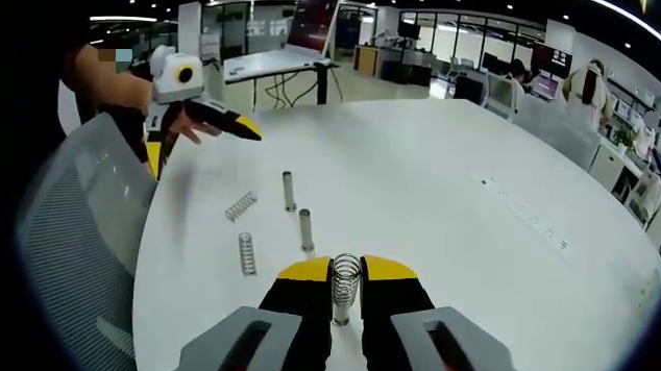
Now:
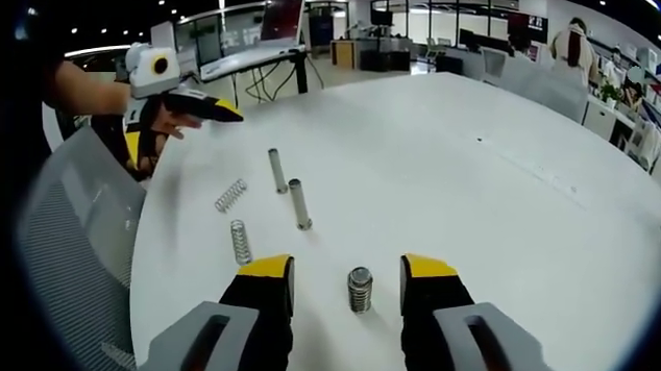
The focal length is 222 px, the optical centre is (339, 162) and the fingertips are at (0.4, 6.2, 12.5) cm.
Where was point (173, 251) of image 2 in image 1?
[180, 252]
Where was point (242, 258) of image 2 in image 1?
[248, 269]
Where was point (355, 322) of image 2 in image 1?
[336, 335]
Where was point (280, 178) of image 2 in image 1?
[290, 198]
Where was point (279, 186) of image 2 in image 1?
[288, 204]
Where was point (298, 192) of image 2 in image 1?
[307, 221]
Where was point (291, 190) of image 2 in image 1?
[300, 219]
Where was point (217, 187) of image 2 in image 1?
[228, 195]
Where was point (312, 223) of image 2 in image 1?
[314, 247]
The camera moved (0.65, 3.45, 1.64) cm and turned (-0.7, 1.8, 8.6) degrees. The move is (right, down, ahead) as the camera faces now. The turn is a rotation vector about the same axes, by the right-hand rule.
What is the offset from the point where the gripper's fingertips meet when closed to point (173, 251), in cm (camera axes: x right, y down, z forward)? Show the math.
In image 1: (180, 252)
Lens distortion: too large to triangulate
Depth by eye ~ 18.7 cm
Right of the camera ~ -19.1 cm
Down from the camera ~ 10.3 cm
Offset = (right, down, depth) - fingertips = (-19.1, 10.3, 18.7) - (0.4, 6.2, 12.5) = (-19.5, 4.1, 6.2) cm
Would the fingertips close on that exact spot? no
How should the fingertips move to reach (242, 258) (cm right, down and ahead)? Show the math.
In image 1: (248, 269)
Lens distortion: too large to triangulate
Depth by eye ~ 18.7 cm
Right of the camera ~ -9.4 cm
Down from the camera ~ 9.4 cm
Offset = (right, down, depth) - fingertips = (-9.4, 9.4, 18.7) - (0.4, 6.2, 12.5) = (-9.8, 3.2, 6.2) cm
Would the fingertips close on that exact spot? no
